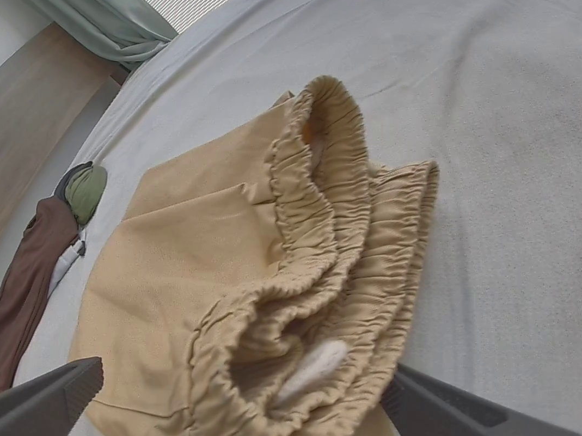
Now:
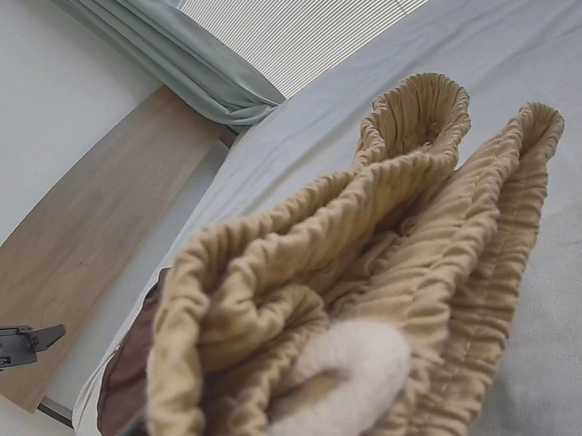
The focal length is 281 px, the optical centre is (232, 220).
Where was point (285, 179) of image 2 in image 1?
[155, 101]
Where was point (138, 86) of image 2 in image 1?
[27, 24]
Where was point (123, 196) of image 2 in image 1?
[8, 138]
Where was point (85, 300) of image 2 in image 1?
out of view
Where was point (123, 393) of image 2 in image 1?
[9, 325]
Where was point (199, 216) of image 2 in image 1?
[84, 153]
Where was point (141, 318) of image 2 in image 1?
[21, 249]
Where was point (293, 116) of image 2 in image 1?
[179, 48]
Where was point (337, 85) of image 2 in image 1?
[221, 16]
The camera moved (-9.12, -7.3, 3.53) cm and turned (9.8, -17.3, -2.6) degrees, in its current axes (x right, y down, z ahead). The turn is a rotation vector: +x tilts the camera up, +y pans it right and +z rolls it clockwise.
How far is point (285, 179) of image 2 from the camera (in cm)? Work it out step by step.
In image 1: (155, 101)
Lens distortion: too large to triangulate
Depth: about 62.1 cm
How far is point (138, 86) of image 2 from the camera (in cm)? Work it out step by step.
In image 1: (27, 24)
Lens distortion: too large to triangulate
Depth: about 128.3 cm
